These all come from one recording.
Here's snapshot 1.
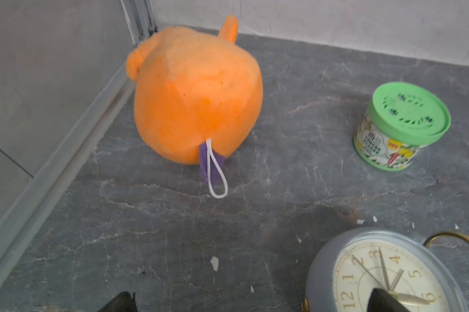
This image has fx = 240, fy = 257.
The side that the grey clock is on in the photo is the right.
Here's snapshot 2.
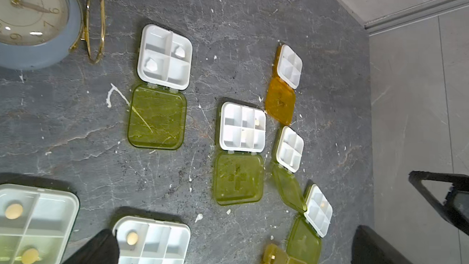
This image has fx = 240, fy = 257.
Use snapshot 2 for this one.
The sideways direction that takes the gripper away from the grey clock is right.
